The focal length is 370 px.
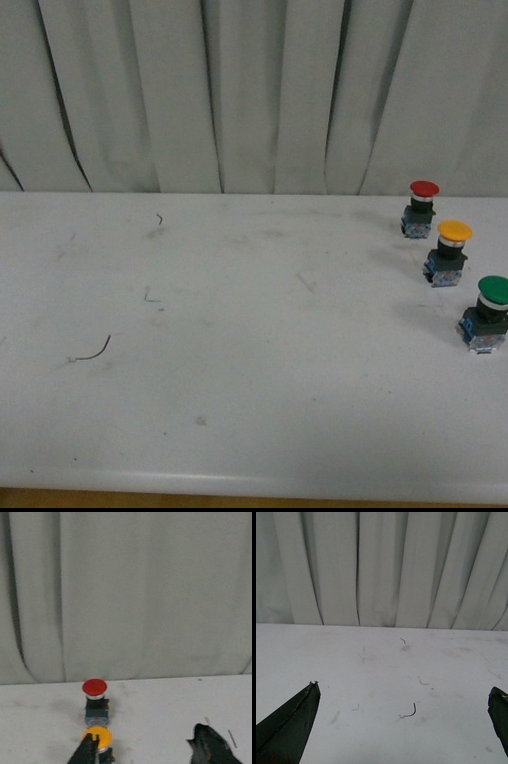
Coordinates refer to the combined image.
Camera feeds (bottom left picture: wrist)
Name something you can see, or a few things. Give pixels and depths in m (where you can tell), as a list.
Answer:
- yellow button (101, 744)
- red button (95, 699): 0.549 m

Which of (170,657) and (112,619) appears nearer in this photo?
(112,619)

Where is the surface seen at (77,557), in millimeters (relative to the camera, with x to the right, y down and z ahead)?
(-71, -117, 533)

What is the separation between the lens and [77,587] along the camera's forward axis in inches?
22.07

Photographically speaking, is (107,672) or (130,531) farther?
(107,672)

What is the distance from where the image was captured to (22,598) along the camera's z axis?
22.14 inches

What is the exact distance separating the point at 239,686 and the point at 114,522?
0.370 m

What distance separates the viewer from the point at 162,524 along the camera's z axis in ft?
1.709

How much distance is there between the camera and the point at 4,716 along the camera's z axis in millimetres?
604

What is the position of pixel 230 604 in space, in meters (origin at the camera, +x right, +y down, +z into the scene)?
(0.166, -0.054, 0.599)

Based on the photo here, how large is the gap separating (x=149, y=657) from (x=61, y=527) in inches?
10.88

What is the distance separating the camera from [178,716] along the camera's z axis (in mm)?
602

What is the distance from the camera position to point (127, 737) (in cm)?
56.0

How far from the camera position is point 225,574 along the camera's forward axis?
56.8cm

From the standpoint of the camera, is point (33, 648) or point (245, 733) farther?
point (33, 648)

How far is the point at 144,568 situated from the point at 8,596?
214 millimetres

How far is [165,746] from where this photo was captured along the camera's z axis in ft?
1.787

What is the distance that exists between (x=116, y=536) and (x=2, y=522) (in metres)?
0.161
